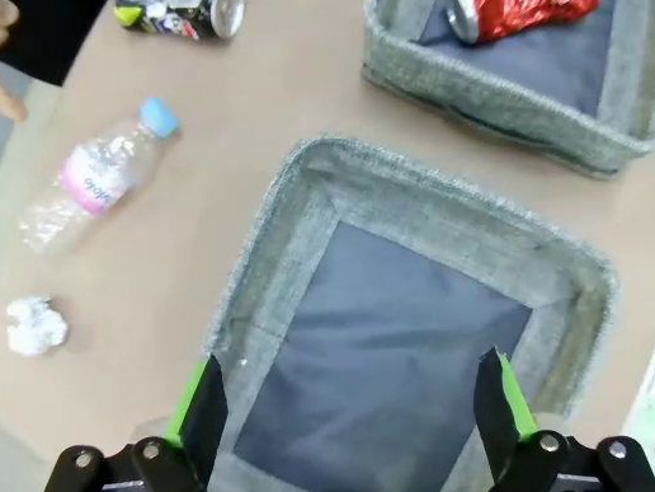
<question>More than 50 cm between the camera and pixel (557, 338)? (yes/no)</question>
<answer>No.</answer>
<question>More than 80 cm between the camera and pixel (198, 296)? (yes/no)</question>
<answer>No.</answer>
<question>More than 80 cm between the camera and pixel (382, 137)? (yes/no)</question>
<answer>No.</answer>
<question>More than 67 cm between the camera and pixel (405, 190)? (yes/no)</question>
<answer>No.</answer>
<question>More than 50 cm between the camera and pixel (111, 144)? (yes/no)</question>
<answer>No.</answer>
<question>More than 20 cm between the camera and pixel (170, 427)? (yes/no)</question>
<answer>No.</answer>
